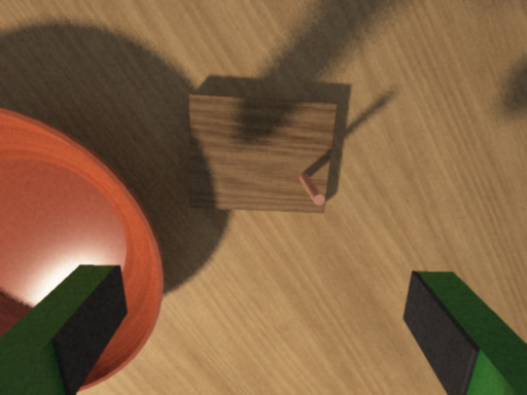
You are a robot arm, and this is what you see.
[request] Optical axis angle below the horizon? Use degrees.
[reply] 72
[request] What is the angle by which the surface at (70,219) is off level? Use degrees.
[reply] 0
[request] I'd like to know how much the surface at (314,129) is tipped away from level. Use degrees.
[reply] 0
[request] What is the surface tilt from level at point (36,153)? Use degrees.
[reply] 38
